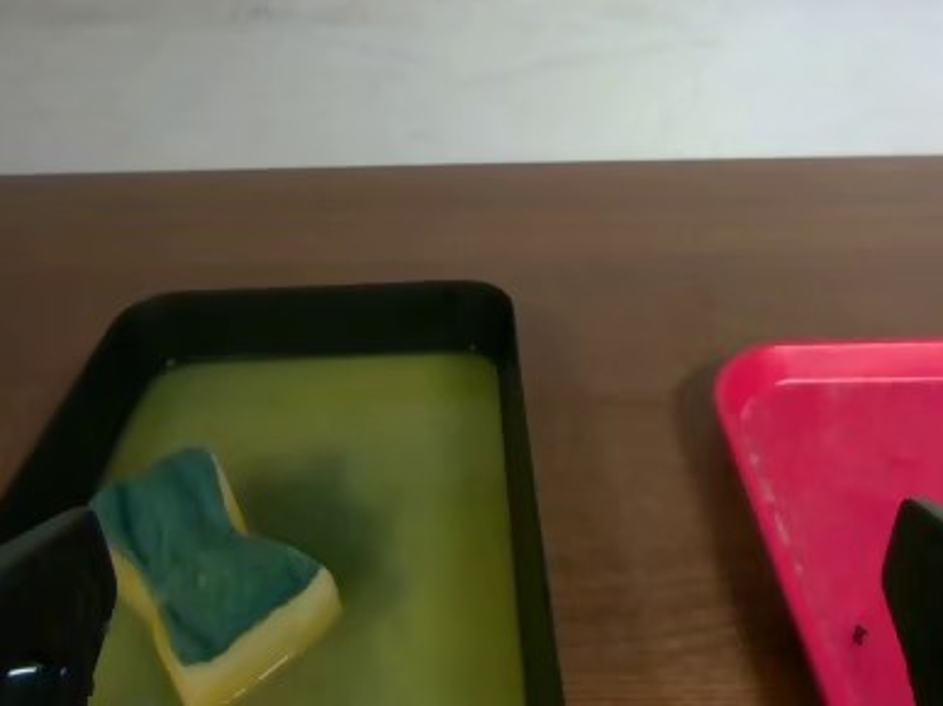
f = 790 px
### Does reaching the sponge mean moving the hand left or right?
left

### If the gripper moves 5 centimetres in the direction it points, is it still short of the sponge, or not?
yes

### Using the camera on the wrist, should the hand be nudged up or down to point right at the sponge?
down

